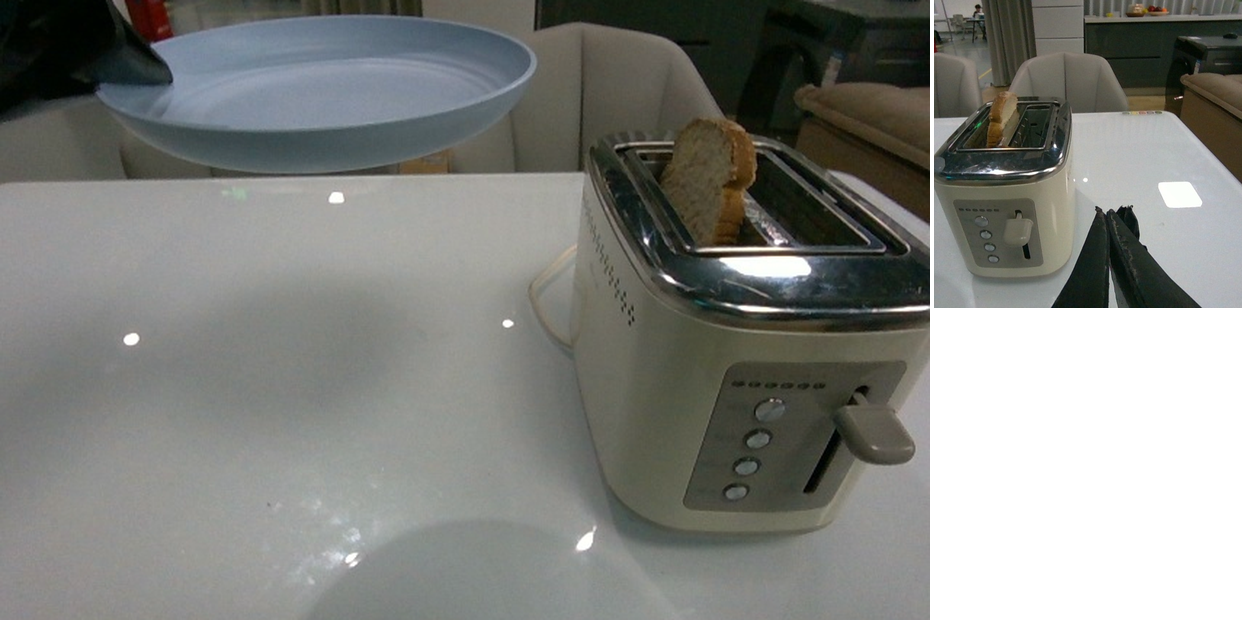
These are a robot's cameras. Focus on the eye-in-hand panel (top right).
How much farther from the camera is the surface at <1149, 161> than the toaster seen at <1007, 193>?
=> 37.0 centimeters.
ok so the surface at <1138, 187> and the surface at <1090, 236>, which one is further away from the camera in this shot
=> The surface at <1138, 187>.
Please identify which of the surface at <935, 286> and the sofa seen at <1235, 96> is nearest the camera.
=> The surface at <935, 286>.
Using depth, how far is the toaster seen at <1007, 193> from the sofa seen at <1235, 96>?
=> 131.9 centimeters.
